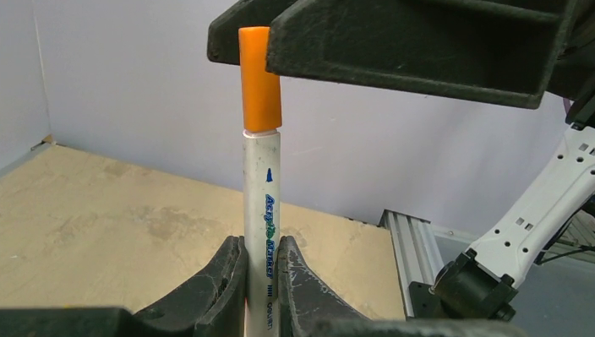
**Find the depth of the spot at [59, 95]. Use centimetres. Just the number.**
71.7

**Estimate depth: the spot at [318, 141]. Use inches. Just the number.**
27.9

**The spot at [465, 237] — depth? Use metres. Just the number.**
0.755

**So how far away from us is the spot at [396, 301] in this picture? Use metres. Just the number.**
0.569

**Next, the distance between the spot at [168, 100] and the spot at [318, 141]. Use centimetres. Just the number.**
30.0

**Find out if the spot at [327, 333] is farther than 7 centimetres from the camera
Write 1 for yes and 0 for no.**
0

